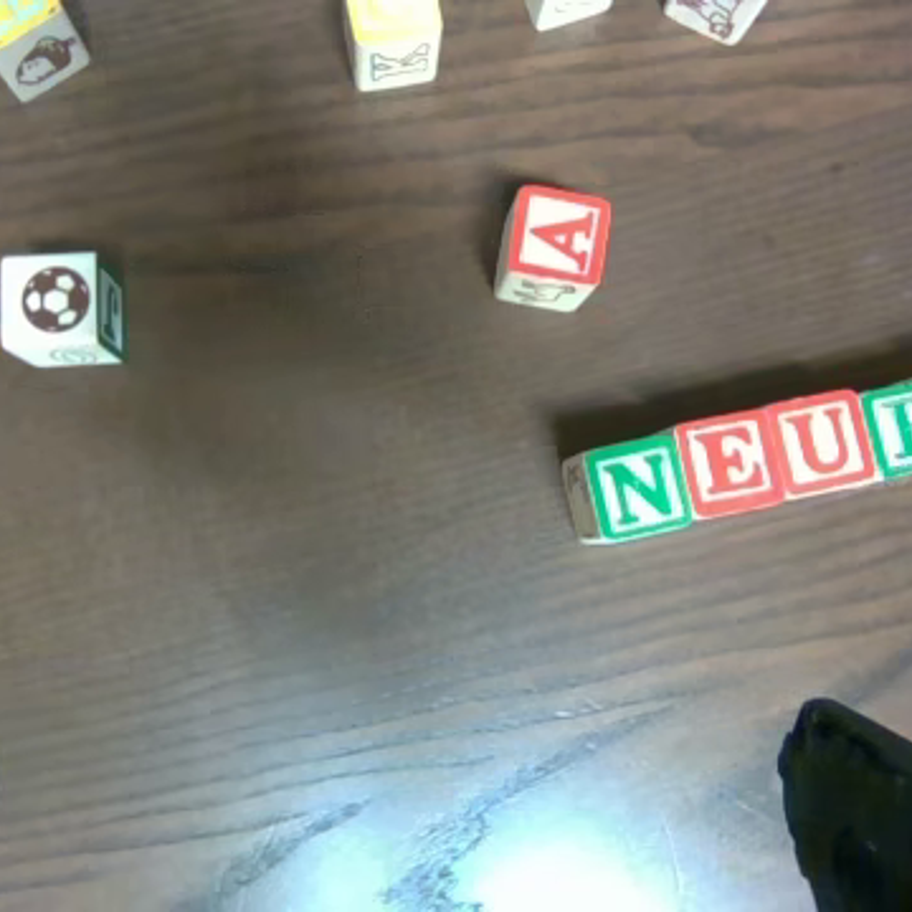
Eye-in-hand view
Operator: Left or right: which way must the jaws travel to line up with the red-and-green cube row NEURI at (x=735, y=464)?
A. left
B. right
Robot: B
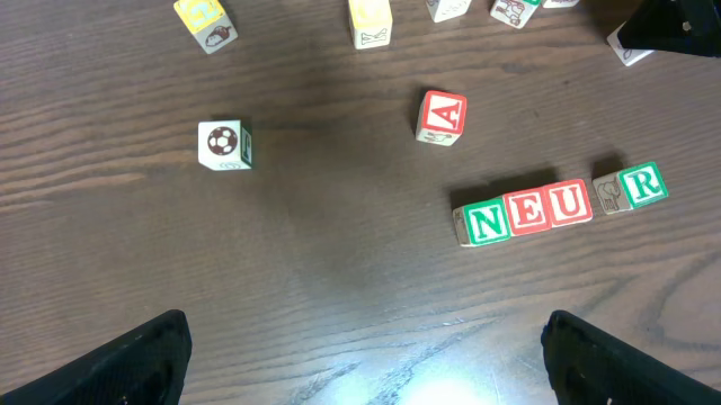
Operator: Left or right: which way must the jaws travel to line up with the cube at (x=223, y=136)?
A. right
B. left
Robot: B
